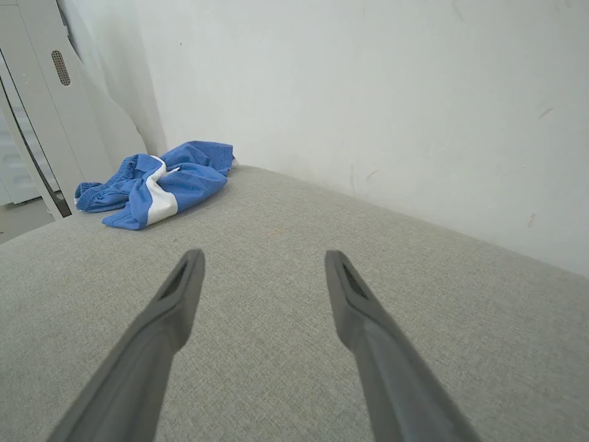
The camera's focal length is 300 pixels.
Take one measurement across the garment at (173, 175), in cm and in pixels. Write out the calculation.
True size ≈ 25.1 cm
Edges: (90, 211), (232, 151)
Size in the image = √((232 - 90)² + (211 - 151)²) = 154 px
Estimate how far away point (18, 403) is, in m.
0.197
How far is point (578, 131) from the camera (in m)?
0.305
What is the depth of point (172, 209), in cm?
37.4
